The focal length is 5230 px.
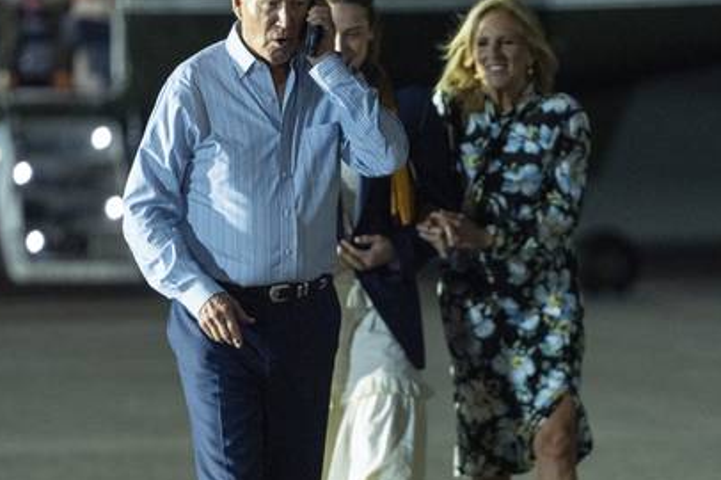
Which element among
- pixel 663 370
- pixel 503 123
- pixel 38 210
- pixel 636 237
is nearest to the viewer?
pixel 503 123

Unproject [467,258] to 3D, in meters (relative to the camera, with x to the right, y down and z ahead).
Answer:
(0.27, 0.05, 13.04)

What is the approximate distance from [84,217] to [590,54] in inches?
149

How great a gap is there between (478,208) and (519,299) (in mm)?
259

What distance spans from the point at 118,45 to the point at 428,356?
5.23 meters

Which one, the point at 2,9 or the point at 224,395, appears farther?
the point at 2,9

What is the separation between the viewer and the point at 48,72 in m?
30.4

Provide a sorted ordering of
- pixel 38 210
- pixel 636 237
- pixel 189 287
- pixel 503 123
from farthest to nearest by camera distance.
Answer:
pixel 636 237
pixel 38 210
pixel 503 123
pixel 189 287

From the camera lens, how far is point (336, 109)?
36.9 ft

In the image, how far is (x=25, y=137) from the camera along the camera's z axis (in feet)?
94.2

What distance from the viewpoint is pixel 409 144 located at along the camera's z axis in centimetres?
1260

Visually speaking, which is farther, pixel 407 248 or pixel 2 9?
pixel 2 9

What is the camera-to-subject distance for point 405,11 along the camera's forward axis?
3033 cm

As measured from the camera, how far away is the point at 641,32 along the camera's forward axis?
3067 centimetres

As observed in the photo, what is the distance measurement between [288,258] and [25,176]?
56.7 feet

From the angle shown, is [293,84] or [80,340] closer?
[293,84]

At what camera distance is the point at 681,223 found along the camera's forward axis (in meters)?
41.7

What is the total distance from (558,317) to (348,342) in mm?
525

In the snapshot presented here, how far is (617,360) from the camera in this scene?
2468 cm

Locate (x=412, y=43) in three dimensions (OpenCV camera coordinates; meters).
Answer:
(0.31, -1.15, 30.55)

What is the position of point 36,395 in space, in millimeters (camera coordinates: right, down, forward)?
(-1390, 667, 22444)

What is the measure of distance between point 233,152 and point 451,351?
2.05m

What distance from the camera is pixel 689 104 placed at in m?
54.9
